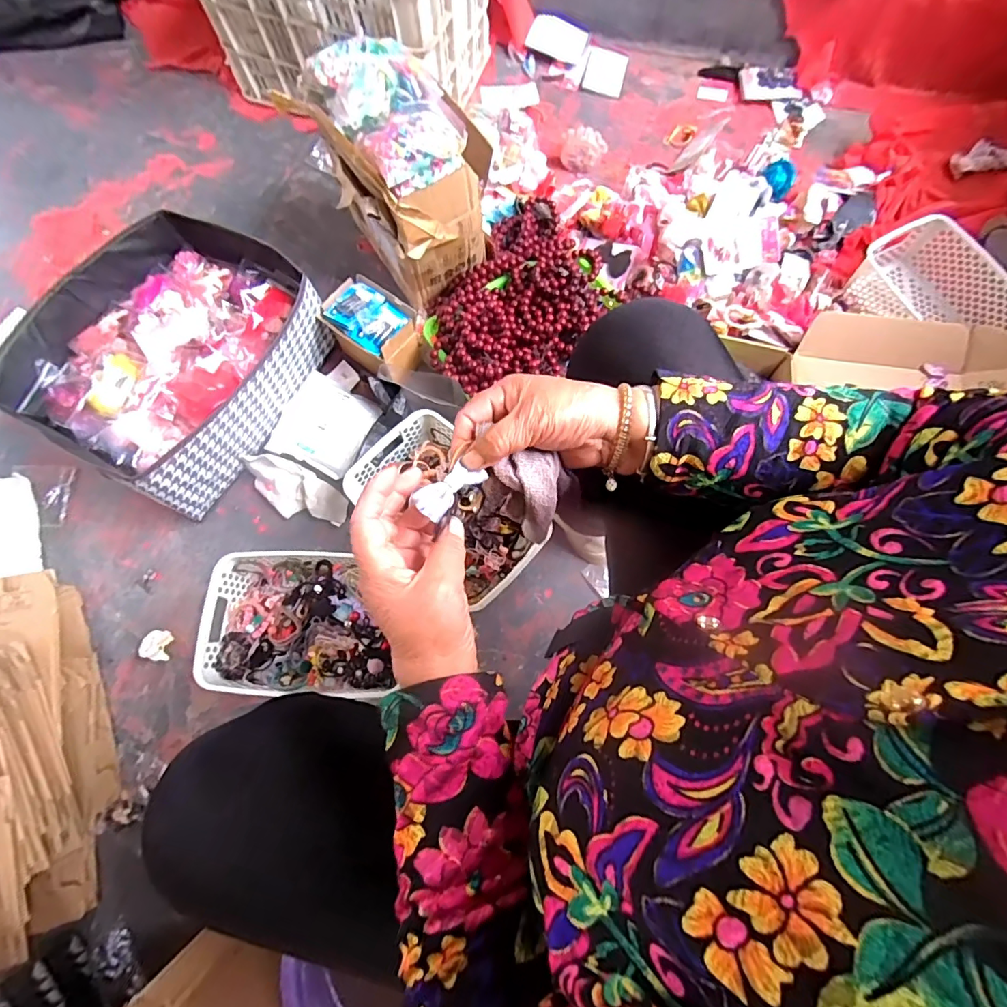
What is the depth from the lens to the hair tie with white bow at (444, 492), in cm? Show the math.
Edge pixels: (429, 521), (484, 470)
Actual size across the line of sight: about 5.0 cm
Size in the image = sqrt((484 - 429)^2 + (521 - 470)^2) = 75 px
Focal length: about 490 px
Distance = focal length * actual size / size in the image = 490 * 5.0 / 75 = 32.7 cm
